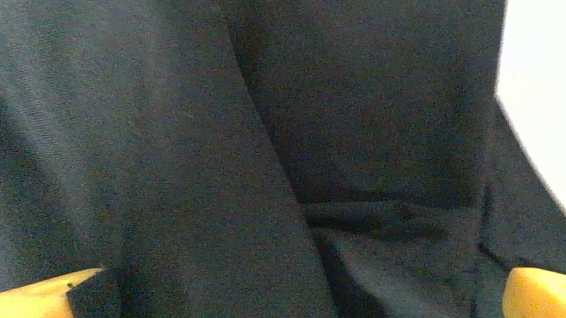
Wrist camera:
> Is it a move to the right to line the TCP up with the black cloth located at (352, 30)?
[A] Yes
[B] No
[A] Yes
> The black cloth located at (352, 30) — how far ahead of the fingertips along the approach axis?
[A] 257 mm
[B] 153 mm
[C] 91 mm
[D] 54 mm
[D] 54 mm
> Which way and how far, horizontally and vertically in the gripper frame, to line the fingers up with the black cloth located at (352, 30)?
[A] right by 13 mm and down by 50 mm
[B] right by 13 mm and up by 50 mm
[B] right by 13 mm and up by 50 mm
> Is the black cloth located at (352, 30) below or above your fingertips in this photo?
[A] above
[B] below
[A] above
